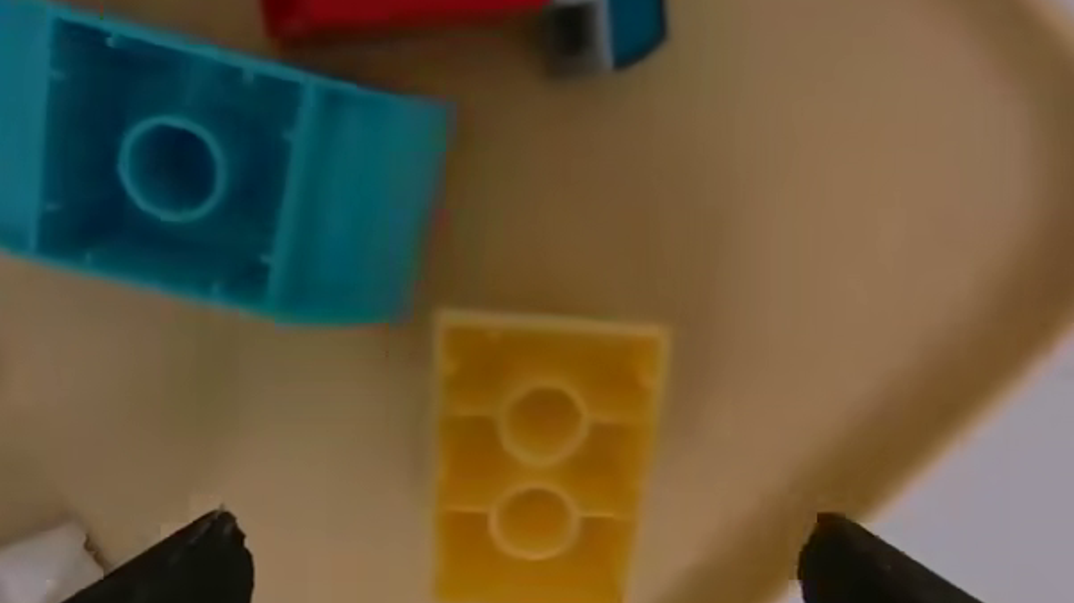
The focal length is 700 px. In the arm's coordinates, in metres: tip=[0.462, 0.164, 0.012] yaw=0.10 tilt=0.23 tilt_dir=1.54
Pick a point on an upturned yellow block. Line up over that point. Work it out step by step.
Upturned yellow block: at (543, 464)
Spot straight below the gripper: (520, 519)
Error right in the picture ≈ 0.004 m
Error up in the picture ≈ 0.009 m
Picture right, in the arm's axes = (cos(yaw), sin(yaw)) = (cos(0.10), sin(0.10)) = (0.995, 0.100)
Picture up, in the arm's axes = (-sin(yaw), cos(yaw)) = (-0.100, 0.995)
Move = error right * picture right + error up * picture up = 0.004 * (0.995, 0.100) + 0.009 * (-0.100, 0.995) = (0.003, 0.009) m
Target = tip + move = (0.462, 0.164) + (0.003, 0.009) = (0.465, 0.173) m
Distance to move = sqrt(0.003^2 + 0.009^2) = 0.009 m
Lined up before moving (within 0.02 m)? 0.009 < 0.02, so yes
